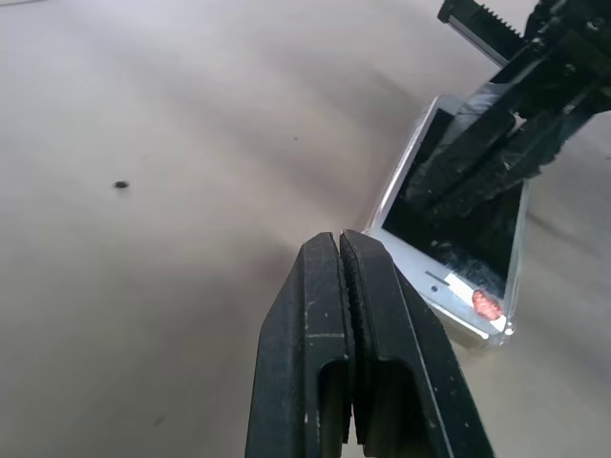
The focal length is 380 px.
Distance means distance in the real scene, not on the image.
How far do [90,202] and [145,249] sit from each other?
0.023 metres

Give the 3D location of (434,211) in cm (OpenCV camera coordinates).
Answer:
(4.6, -0.7, 13.4)

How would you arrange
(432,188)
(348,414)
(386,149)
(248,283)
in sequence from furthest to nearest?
(386,149), (432,188), (248,283), (348,414)

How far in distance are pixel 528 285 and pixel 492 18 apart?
118 mm

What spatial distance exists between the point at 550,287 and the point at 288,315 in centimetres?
12.6

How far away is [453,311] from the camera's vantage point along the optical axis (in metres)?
0.119

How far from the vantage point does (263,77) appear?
0.168 meters

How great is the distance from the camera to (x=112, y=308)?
93 mm

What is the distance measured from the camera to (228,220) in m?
0.119

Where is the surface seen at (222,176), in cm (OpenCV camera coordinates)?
(-2.8, -1.9, 12.9)

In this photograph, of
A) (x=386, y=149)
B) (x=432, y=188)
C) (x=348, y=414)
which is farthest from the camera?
(x=386, y=149)

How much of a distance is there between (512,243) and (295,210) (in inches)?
3.31

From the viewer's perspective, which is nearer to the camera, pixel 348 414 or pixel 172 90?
pixel 348 414

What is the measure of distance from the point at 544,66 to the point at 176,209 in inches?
5.20

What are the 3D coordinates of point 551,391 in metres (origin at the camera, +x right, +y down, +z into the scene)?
(0.077, 0.051, 0.117)

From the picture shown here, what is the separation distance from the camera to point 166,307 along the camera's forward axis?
0.097 metres

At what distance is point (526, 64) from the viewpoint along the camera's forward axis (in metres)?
0.131

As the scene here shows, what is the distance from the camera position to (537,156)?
4.89 inches

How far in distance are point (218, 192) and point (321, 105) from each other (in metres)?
0.072

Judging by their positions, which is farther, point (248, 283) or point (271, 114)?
point (271, 114)

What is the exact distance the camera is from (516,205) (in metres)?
0.155

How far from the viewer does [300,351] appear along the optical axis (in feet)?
0.192
